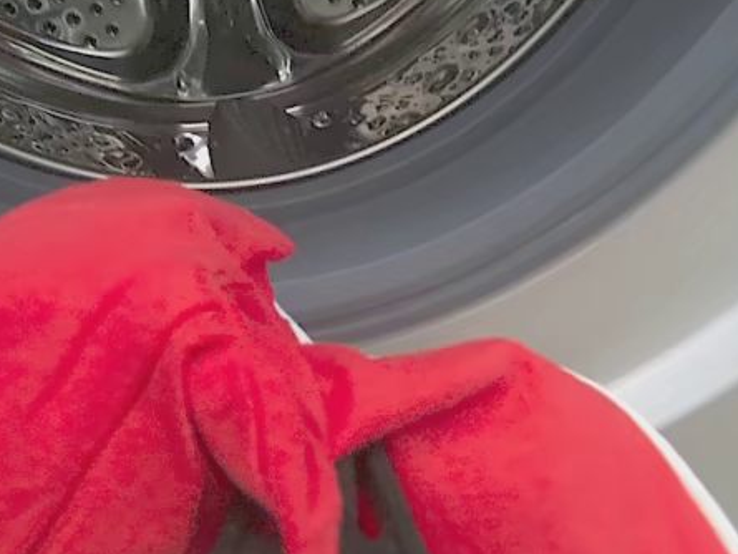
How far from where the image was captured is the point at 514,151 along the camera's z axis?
0.772 feet

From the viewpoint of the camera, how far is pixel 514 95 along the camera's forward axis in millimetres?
252

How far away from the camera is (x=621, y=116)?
0.214 m

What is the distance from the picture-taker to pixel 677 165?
0.225 m

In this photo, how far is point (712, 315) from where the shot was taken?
26.3cm

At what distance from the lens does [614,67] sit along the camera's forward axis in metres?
0.223

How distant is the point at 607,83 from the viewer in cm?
22.3

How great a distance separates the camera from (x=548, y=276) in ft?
0.797

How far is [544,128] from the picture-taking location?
234 millimetres
